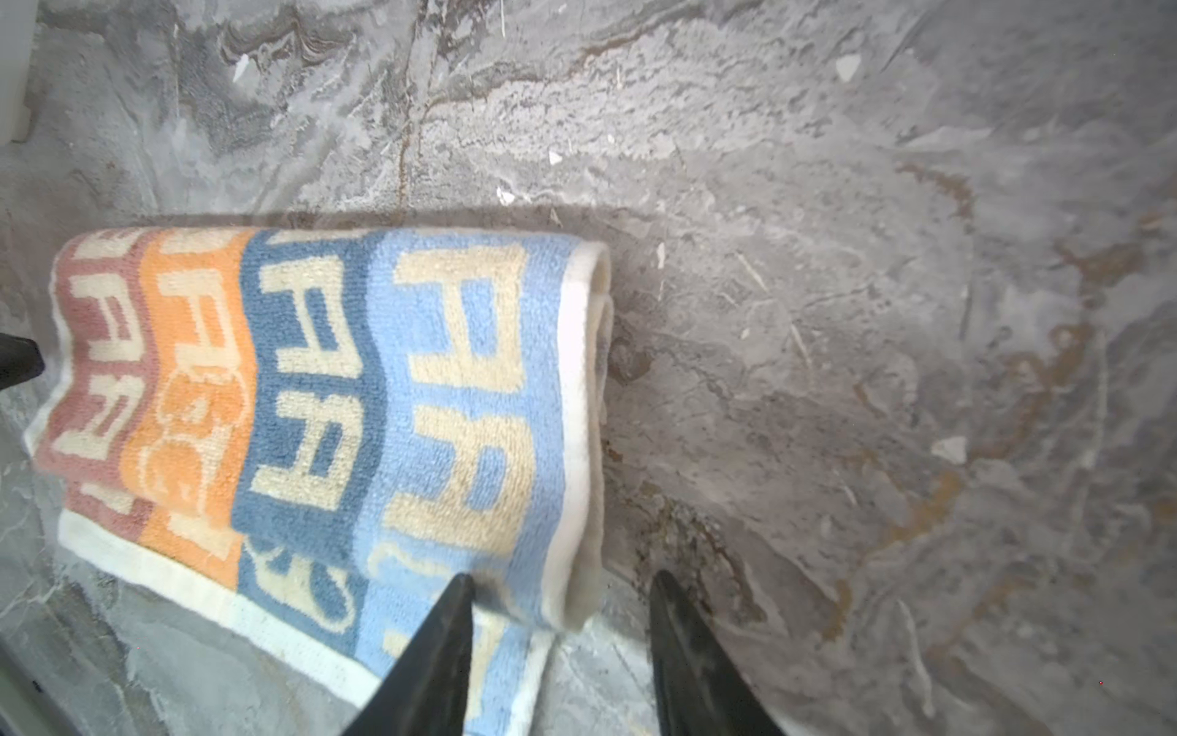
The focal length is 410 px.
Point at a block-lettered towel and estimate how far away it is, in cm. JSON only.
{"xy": [316, 422], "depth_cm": 13.3}
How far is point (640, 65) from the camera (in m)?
0.118
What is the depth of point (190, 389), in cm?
16.1
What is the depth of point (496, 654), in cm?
12.1
